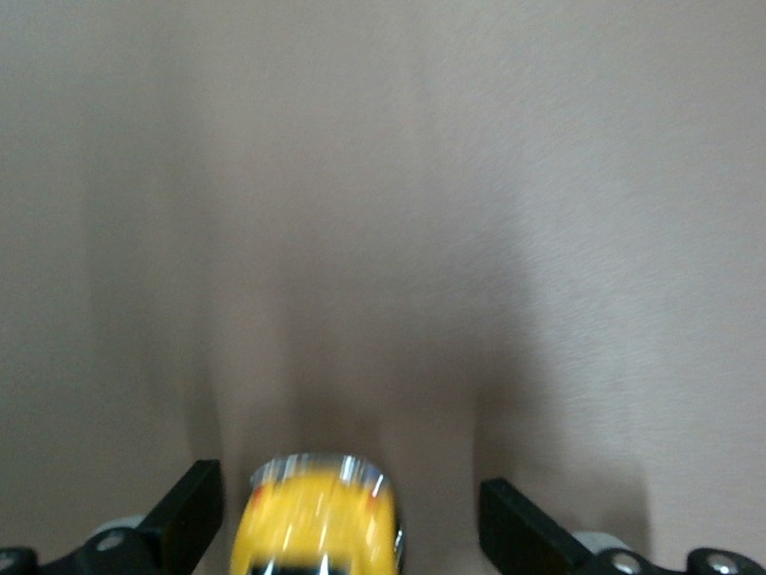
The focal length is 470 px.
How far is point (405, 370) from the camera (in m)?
0.139
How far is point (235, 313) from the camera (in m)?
0.148
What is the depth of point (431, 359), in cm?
13.8
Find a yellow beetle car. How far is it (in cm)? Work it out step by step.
Location: (320, 512)
Edges: (243, 514), (396, 514)
Size in the image = 396 − 243 = 153 px
True size ≈ 4.1 cm
Distance = focal length × true size ÷ size in the image = 470 × 4.1 ÷ 153 = 12.6 cm
